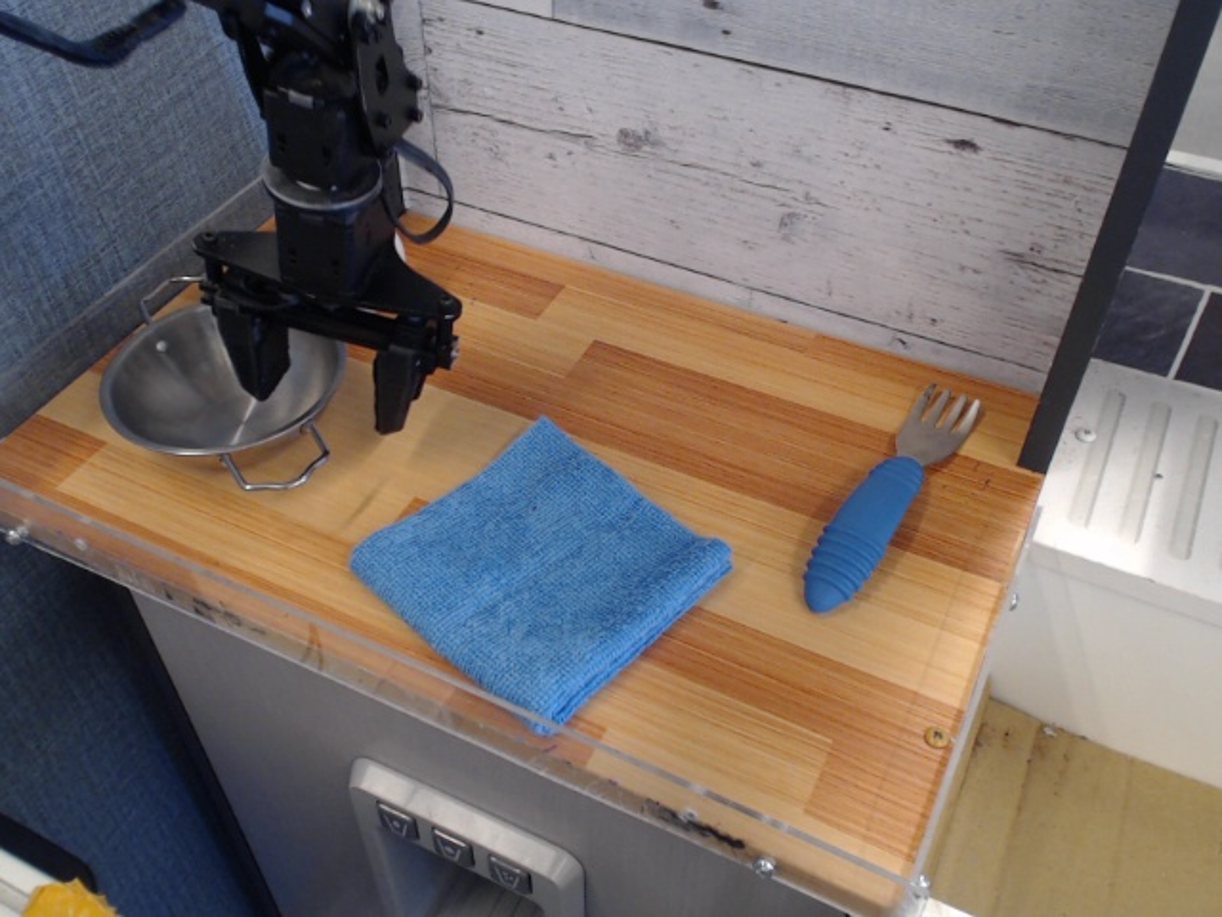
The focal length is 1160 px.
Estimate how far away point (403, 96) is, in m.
0.381
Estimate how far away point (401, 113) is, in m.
0.384
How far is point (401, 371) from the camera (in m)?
0.434
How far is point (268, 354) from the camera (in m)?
0.460
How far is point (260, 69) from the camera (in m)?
0.369
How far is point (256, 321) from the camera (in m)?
0.437
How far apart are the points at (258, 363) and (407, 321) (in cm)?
6.7
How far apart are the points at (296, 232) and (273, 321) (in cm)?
5.5
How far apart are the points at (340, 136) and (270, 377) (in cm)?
13.4
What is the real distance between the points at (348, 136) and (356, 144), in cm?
0.7
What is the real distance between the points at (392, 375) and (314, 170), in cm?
8.6
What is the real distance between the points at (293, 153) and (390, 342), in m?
0.082
